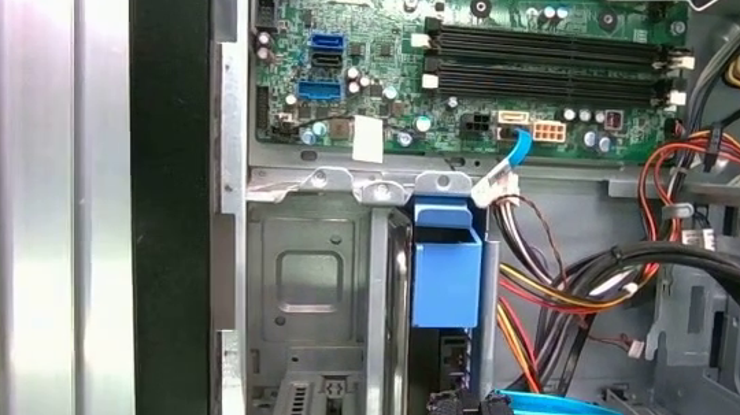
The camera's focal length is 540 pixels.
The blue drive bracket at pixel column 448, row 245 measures 0.8 in across.
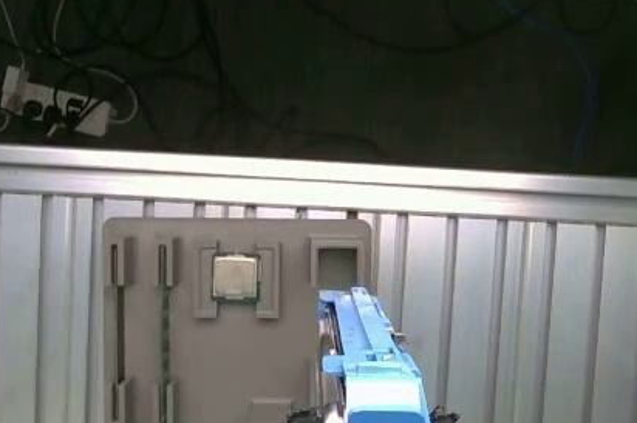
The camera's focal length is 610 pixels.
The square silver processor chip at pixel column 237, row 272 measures 1.3 in across.
